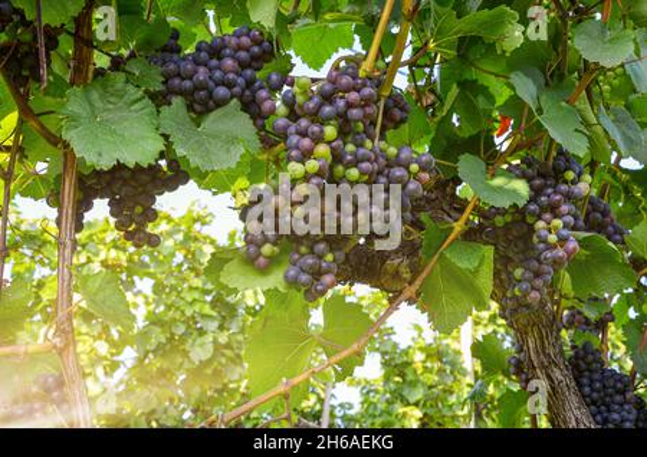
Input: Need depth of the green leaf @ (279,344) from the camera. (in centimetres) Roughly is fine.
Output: That's 124 centimetres.
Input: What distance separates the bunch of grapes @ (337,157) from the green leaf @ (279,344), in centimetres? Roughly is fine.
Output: It comes to 32 centimetres.
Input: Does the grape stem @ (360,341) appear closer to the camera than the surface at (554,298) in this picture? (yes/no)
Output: Yes.
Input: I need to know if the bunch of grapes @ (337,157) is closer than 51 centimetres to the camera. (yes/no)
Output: No.
